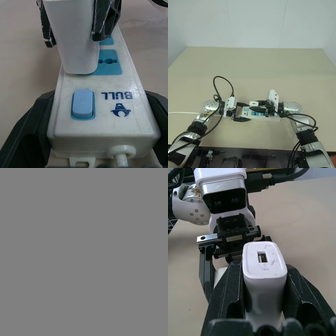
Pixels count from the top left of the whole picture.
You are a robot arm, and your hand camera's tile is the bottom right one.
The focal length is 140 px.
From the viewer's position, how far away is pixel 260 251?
0.080m

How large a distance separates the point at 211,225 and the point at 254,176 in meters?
0.081

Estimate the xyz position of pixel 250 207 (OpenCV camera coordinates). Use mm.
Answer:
(-3, -62, 192)

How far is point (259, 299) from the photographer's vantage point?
7.1cm

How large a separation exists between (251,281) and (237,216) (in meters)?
0.113

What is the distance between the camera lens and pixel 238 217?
0.530 ft

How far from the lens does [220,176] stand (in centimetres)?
11.4

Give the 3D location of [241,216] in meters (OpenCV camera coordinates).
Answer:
(-0.012, -0.042, 0.163)

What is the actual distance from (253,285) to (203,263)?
92 mm

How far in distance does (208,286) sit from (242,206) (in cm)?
9.1

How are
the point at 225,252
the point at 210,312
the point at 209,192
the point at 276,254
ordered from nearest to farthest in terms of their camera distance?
the point at 210,312
the point at 276,254
the point at 209,192
the point at 225,252

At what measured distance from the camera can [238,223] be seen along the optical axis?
0.155 meters

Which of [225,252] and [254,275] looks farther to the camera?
[225,252]

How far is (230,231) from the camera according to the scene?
148mm

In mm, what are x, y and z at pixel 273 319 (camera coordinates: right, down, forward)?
(13, 40, 82)

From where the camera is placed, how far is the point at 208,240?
5.99 inches

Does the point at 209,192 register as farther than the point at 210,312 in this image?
Yes

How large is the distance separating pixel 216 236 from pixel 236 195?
50 millimetres

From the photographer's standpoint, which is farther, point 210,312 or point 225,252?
point 225,252

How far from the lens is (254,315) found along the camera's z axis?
7.9cm

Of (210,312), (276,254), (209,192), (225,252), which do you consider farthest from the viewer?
(225,252)

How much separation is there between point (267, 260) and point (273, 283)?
1.4 centimetres

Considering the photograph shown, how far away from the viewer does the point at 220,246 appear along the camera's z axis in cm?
16.4
